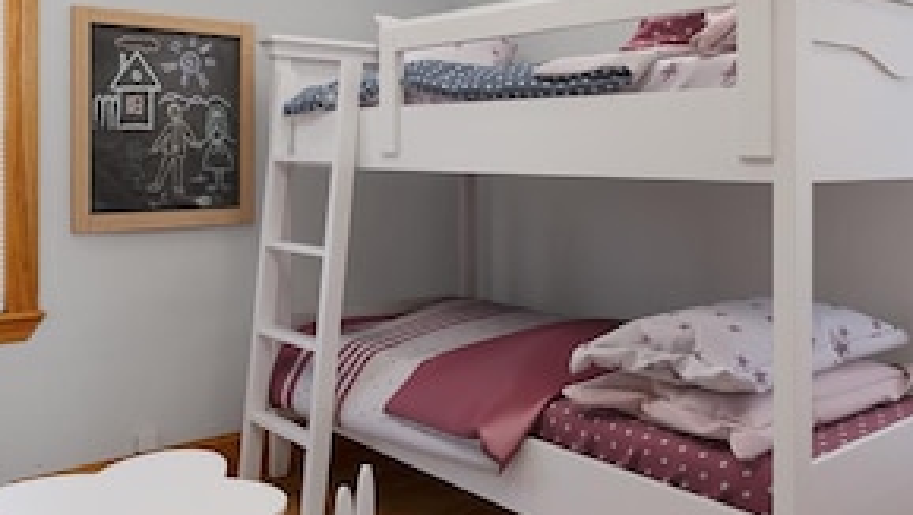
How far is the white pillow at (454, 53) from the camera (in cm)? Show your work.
Opposite edges: (405, 59), (516, 50)
Physical span ≈ 38.3 cm
Span in the image = √((516 − 405)² + (59 − 50)²) = 111 px
Focal length ≈ 920 px
Depth = focal length × physical span ÷ span in the image = 920 × 38.3 ÷ 111 = 317.4 cm
